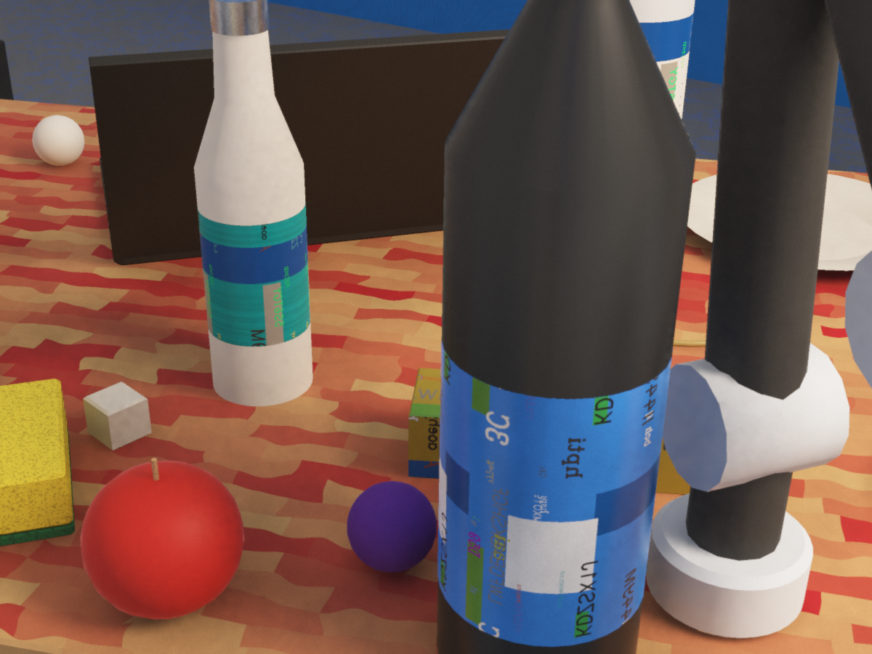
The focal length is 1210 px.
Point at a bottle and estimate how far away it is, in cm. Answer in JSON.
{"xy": [252, 221], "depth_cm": 65.3}
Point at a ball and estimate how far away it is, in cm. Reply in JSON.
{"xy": [58, 140], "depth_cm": 102.0}
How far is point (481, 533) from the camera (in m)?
0.466
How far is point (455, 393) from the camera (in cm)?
45.1
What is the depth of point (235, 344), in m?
0.691
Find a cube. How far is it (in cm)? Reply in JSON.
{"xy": [117, 416], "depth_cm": 65.8}
